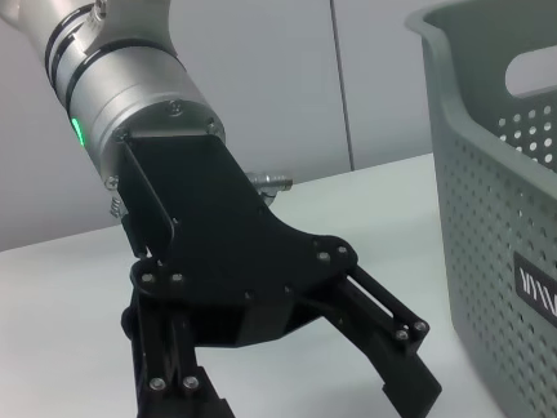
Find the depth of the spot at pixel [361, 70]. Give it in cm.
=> 76.8 centimetres
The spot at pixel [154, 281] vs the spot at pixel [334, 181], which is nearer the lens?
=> the spot at pixel [154, 281]
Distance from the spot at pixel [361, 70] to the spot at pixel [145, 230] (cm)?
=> 48.9 centimetres
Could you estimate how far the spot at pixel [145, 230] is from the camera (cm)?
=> 32.1 centimetres
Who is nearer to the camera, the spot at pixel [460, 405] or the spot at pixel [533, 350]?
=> the spot at pixel [533, 350]
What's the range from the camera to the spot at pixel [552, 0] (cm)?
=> 44.3 centimetres
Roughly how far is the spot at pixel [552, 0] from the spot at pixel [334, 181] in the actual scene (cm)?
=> 32.7 centimetres
